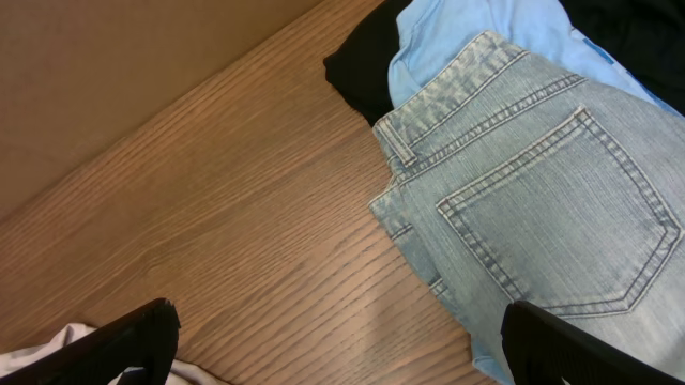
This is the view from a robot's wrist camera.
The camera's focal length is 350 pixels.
how far to strafe and how far to raise or lower to aim at the blue garment located at (x=450, y=43)

Move 9.6 cm to the right and 6.3 cm up to align with the blue garment located at (x=450, y=43).

What is the fingertip distance to the denim shorts located at (x=535, y=203)?

The fingertips are 21.7 cm from the denim shorts located at (x=535, y=203).

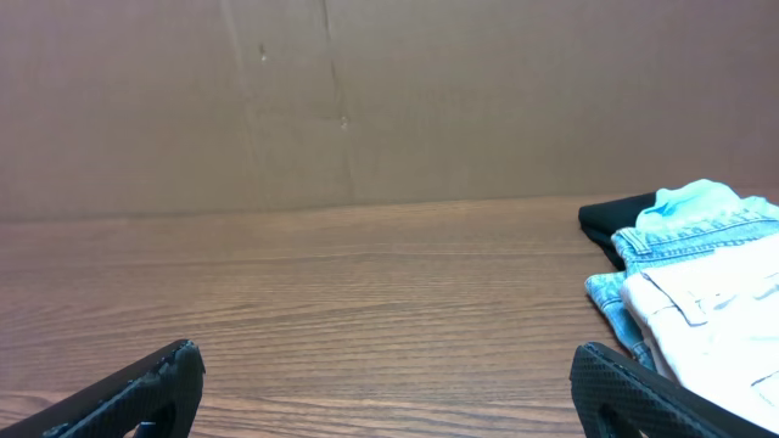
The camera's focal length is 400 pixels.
What is the fingertip distance to the beige shorts located at (x=718, y=310)?

The fingertips are 32.8 cm from the beige shorts located at (x=718, y=310).

